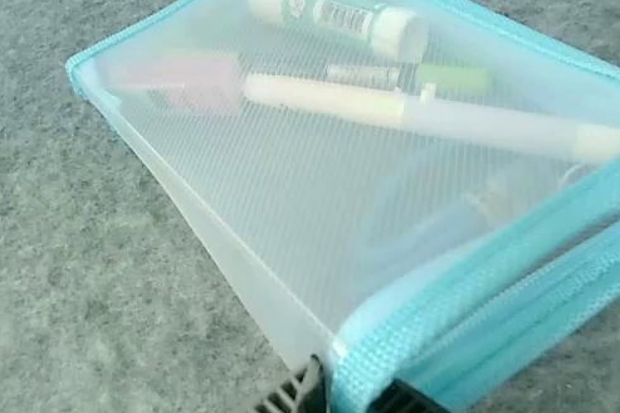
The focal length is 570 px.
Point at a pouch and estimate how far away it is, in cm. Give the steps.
Pixel: (423, 185)
Edge pixels: (222, 272), (533, 33)
Size in the image = sqrt((533 - 222)**2 + (272 - 33)**2) = 392 px
True size ~ 13.0 cm
Distance = focal length * true size / size in the image = 570 * 13.0 / 392 = 18.9 cm
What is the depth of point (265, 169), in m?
0.183
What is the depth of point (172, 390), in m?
0.177
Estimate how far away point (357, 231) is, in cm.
16.6
